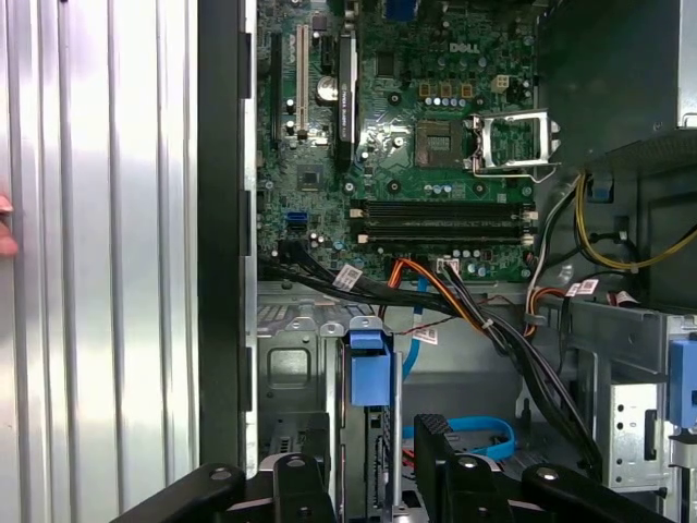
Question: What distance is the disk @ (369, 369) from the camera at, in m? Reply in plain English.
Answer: The disk @ (369, 369) has a depth from the camera of 0.229 metres.

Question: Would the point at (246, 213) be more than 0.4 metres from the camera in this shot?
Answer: no

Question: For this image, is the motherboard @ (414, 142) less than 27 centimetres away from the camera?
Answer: no

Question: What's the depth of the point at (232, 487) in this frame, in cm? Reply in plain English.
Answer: The point at (232, 487) sits 10.0 centimetres from the camera.

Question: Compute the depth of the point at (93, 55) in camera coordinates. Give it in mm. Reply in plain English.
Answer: Measured from the camera, the point at (93, 55) is 365 millimetres away.

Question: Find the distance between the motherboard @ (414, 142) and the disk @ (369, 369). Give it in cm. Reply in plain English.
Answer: A string stretched from the motherboard @ (414, 142) to the disk @ (369, 369) would measure 22.0 centimetres.

